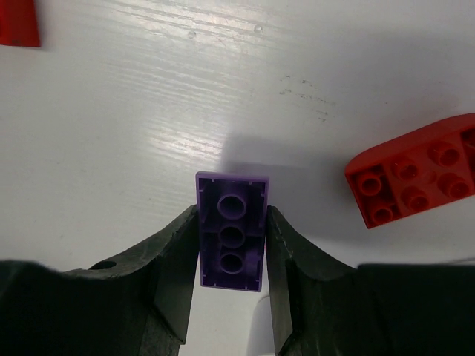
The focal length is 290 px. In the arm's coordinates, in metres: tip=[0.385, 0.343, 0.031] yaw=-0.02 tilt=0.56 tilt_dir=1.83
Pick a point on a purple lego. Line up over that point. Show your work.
Purple lego: at (231, 200)
Going straight down, the gripper lands at: (233, 212)
Error right in the image ≈ 0.003 m
Error up in the image ≈ 0.013 m
Image right, in the arm's axes = (cos(yaw), sin(yaw)) = (cos(-0.02), sin(-0.02)) = (1.000, -0.020)
Image up, in the arm's axes = (-sin(yaw), cos(yaw)) = (0.020, 1.000)
Move = error right × image right + error up × image up = 0.003 × (1.000, -0.020) + 0.013 × (0.020, 1.000) = (0.003, 0.013) m
New position = tip + move = (0.385, 0.343) + (0.003, 0.013) = (0.388, 0.356) m
Length of the move = √(0.003² + 0.013²) = 0.013 m
Lined up before the move (within 0.02 m)? 0.013 < 0.02, so yes
